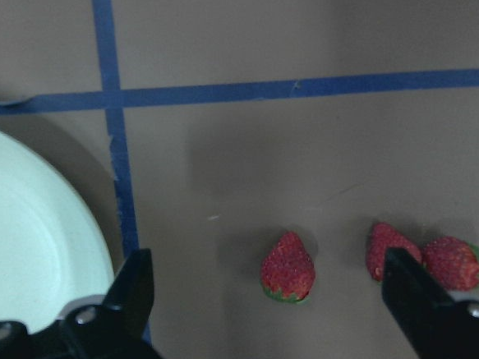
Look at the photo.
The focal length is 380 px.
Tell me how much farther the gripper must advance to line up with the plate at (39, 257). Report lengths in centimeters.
5 cm
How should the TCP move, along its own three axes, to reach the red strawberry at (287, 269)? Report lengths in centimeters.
1 cm to the right, 3 cm down, 5 cm forward
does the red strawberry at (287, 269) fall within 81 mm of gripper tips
yes
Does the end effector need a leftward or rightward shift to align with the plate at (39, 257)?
left
